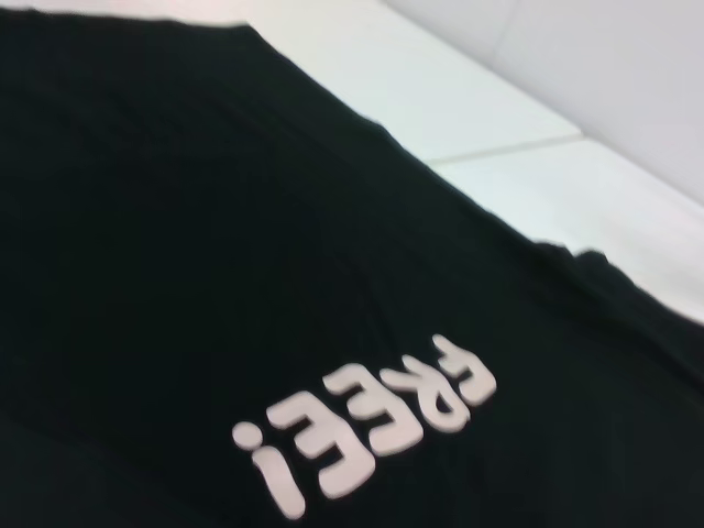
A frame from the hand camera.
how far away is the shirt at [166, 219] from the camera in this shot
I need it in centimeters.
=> around 41 cm
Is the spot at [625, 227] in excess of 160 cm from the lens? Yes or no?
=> no
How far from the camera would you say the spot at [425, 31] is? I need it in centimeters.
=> around 101 cm
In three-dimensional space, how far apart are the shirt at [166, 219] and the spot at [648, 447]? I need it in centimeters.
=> around 32 cm
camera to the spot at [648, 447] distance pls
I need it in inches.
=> around 16 in
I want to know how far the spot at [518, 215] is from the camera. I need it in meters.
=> around 0.61 m
